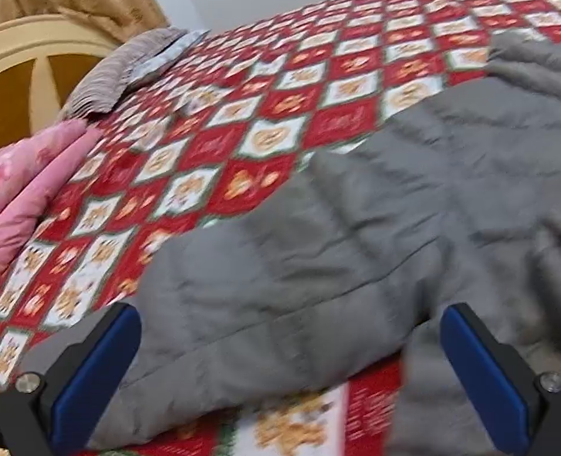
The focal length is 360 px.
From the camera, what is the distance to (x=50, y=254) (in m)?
0.476

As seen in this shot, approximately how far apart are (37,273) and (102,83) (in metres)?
0.803

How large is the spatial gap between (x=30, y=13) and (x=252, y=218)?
4.785 feet

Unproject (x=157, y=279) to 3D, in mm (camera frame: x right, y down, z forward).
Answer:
(-94, 40, 264)

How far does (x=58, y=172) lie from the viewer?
25.68 inches

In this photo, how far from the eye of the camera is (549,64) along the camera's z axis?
25.9 centimetres

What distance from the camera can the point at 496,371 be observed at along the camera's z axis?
2.76 inches

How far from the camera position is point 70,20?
1.130 m

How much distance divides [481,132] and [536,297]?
0.157 metres

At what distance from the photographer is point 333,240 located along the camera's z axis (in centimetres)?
24.1

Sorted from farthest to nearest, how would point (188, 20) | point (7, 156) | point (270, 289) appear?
point (188, 20), point (7, 156), point (270, 289)

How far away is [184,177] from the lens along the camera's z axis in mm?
464

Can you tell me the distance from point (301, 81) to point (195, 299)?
45.2cm

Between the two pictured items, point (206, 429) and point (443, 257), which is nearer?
point (443, 257)

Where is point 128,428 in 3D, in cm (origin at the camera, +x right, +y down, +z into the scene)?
(-10.4, 13.9, 20.3)

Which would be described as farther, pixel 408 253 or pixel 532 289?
pixel 408 253

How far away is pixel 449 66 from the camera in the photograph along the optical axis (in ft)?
1.321

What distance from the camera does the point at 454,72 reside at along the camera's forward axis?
0.385 metres

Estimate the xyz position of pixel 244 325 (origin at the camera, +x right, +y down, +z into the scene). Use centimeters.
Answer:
(-2.2, 6.1, 21.7)

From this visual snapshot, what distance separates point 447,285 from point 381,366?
0.208 feet

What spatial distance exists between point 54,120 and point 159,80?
1.581 feet

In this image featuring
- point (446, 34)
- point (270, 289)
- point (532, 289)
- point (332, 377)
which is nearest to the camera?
point (532, 289)

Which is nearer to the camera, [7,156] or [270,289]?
[270,289]
